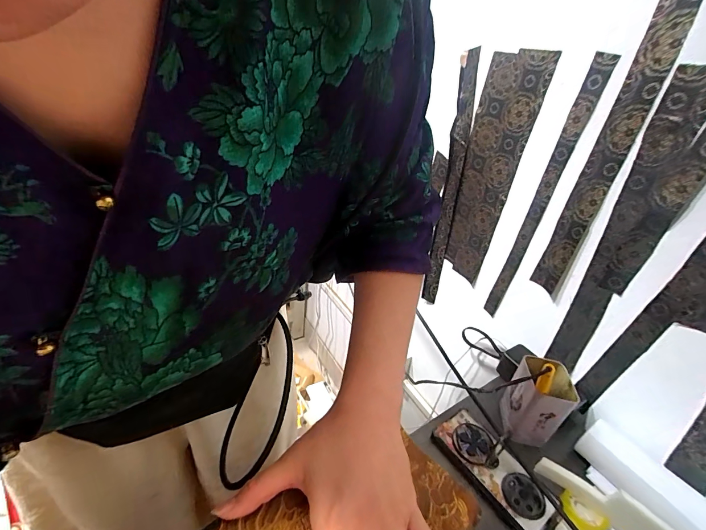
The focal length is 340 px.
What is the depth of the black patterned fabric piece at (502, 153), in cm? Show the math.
Edge pixels: (531, 49), (453, 268)
Physical span: about 42.7 cm
Span in pixels = sqrt((531 - 453)^2 + (268 - 49)^2) = 232 px
Distance from the camera = focal length * physical span / span in pixels = 340 * 42.7 / 232 = 62.6 cm
